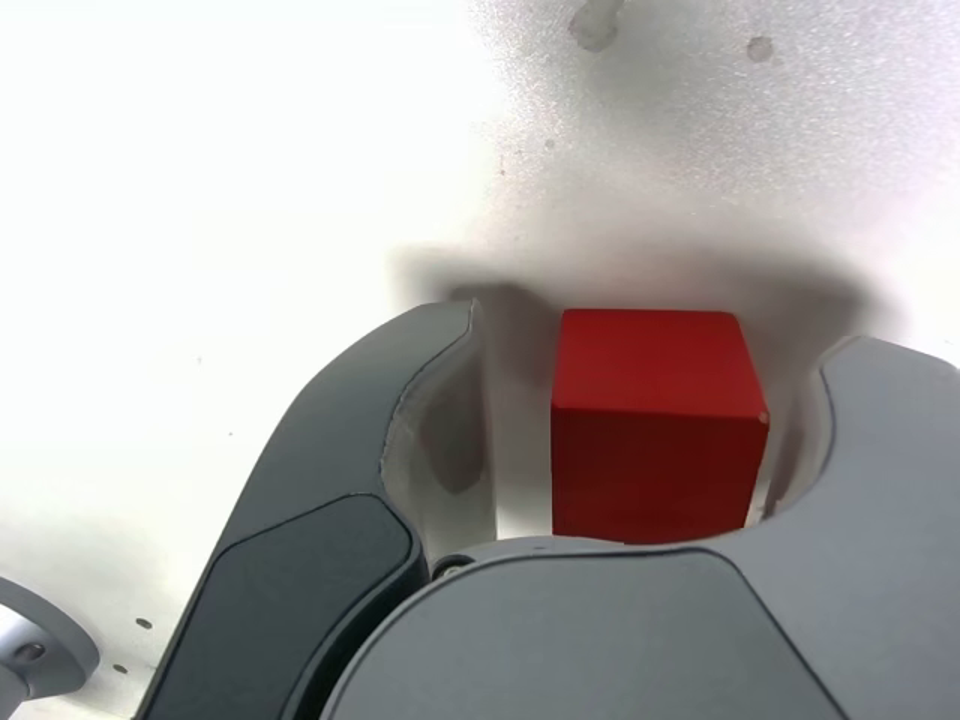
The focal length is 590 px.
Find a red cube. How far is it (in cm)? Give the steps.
Location: (657, 411)
Edges: (552, 426), (767, 426)
Size in pixels = 767 - 552 = 215 px
Physical size ≈ 3.9 cm
Distance from the camera = focal length · physical size / size in pixels = 590 · 3.9 / 215 = 10.7 cm
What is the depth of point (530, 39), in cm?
11.3
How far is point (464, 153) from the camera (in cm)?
12.8
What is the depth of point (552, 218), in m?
0.133
